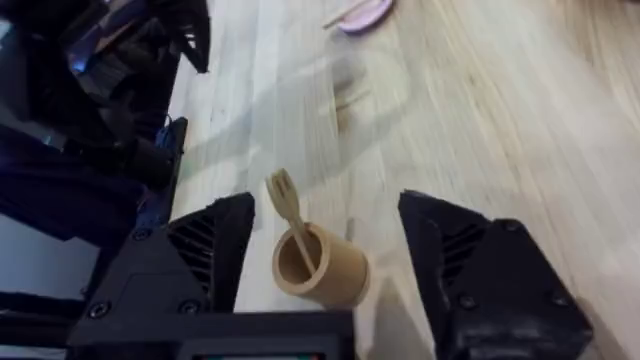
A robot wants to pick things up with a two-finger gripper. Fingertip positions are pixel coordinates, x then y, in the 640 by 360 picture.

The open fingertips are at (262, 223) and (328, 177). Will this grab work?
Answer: Yes

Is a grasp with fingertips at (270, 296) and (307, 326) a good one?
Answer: No

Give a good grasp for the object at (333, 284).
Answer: [[262, 221], [328, 188]]

